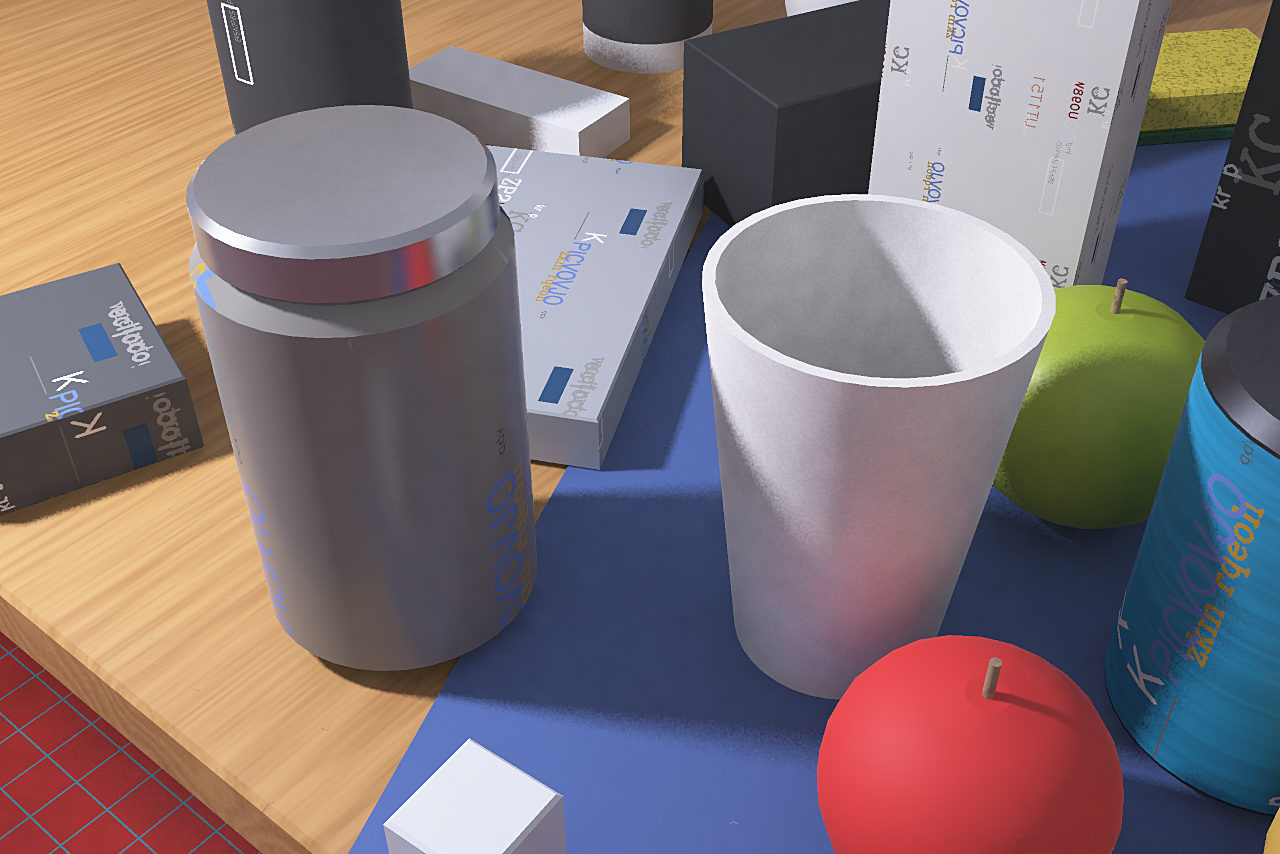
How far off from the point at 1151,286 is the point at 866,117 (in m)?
0.12

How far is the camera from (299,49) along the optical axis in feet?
1.69

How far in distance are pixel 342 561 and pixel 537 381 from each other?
11.7cm

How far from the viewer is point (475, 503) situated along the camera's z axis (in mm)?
340

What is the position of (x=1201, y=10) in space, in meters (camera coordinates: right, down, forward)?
(0.298, -0.221, 0.726)

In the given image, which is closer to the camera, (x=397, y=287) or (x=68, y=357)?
(x=397, y=287)

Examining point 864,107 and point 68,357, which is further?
point 864,107

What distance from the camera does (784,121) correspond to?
49.5 centimetres

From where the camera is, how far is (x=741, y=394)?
0.31 m

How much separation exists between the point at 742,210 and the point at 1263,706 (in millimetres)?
289

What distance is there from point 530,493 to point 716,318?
3.68 inches

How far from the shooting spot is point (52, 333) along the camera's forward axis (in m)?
0.45

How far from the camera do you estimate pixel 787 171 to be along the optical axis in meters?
0.51

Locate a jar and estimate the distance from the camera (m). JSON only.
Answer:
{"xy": [371, 378], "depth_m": 0.303}

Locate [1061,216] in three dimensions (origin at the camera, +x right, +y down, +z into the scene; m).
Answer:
(0.128, -0.064, 0.414)

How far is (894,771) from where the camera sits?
0.28m

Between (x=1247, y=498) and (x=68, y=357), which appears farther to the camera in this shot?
(x=68, y=357)

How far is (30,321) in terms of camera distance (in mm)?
453

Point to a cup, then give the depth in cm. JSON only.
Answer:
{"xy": [855, 453], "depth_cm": 29.7}
